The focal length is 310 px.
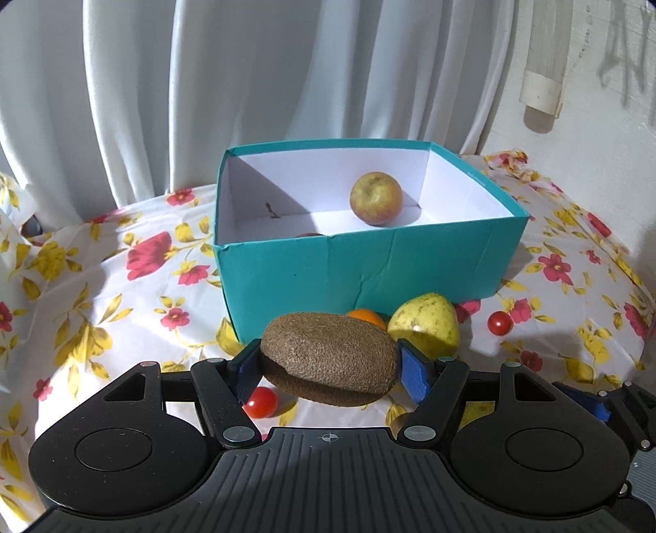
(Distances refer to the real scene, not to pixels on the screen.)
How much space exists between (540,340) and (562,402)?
0.883 ft

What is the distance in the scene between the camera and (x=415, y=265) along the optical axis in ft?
0.799

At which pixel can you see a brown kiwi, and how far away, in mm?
[330,359], 121 mm

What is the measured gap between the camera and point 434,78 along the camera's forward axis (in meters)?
0.505

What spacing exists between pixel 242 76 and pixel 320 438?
0.466 metres

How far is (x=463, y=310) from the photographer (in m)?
0.303

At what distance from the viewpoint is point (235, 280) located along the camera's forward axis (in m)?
0.211

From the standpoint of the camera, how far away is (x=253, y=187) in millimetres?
381

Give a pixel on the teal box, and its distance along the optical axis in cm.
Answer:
(369,267), 23.1 cm

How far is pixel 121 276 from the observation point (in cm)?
31.3

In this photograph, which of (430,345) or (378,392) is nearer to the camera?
(378,392)

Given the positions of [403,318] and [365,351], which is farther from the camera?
[403,318]

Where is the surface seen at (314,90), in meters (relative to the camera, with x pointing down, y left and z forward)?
(-0.302, 0.023, 0.452)

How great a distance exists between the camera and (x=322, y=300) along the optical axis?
0.243m

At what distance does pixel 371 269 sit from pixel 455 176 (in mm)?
221

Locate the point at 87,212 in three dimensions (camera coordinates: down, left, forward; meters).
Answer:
(-0.098, 0.399, 0.387)

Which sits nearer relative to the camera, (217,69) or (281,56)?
(217,69)

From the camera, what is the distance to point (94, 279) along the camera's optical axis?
0.307m

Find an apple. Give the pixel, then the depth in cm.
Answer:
(376,199), 37.1 cm

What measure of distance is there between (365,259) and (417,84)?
1.548 feet
